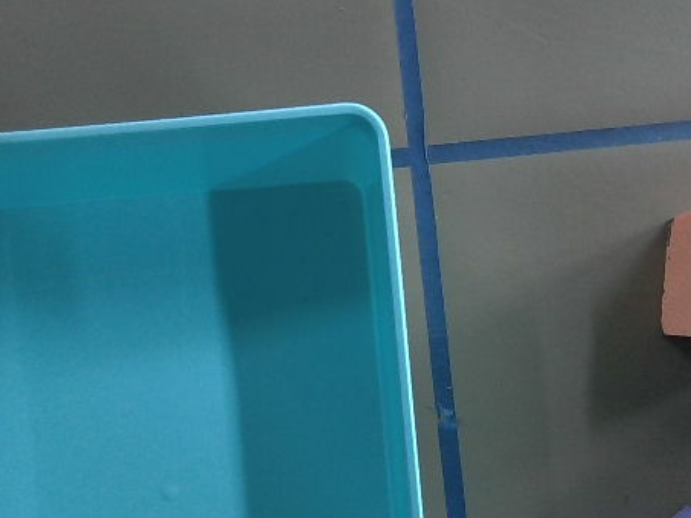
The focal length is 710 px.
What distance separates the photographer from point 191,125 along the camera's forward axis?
10.67 inches

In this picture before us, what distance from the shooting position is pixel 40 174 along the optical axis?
1.060 ft

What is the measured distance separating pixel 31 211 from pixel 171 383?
115mm

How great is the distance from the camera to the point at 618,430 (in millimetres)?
363

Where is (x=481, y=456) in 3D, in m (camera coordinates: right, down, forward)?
(0.071, 0.104, 0.365)

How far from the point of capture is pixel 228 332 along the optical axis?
1.219 ft

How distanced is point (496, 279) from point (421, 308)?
0.04 meters

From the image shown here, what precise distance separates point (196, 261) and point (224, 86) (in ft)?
0.30

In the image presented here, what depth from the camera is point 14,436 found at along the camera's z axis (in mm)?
373

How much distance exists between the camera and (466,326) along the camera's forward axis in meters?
0.37

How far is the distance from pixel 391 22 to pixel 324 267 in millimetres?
134

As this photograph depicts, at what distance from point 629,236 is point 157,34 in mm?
270

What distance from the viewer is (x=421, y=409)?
36.8 cm

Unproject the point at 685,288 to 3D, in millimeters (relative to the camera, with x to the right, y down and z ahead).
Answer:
(167, 14, 338)

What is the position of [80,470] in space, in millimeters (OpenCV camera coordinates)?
(-137, 109, 371)

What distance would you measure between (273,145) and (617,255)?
190 millimetres

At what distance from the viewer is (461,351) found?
1.209 feet

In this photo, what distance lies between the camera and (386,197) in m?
0.27
